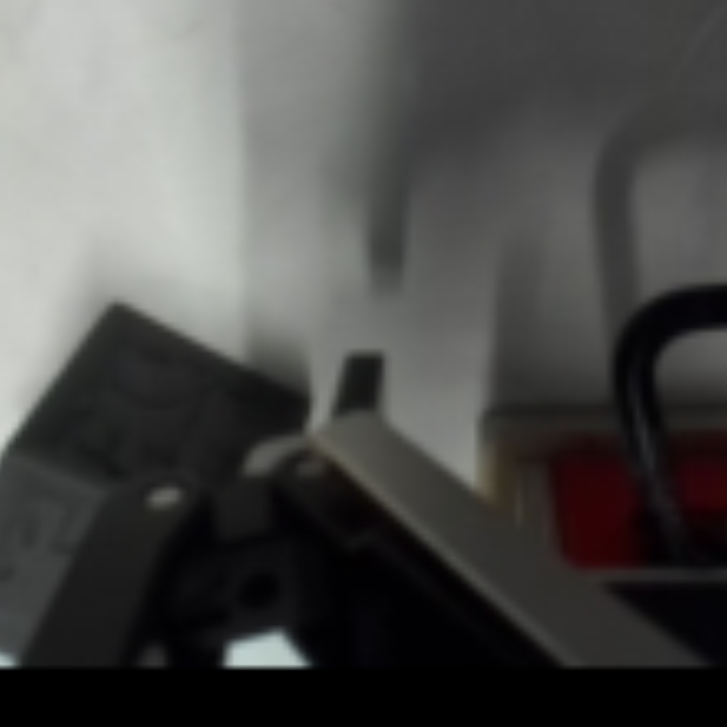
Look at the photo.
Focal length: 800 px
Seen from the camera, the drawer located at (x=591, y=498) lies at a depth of 19cm.
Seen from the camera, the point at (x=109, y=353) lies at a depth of 19cm.
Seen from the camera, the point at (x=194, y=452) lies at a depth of 18cm.
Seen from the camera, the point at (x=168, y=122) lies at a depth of 18cm.
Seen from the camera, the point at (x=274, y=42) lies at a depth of 16cm.
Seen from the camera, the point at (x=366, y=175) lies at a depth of 18cm.
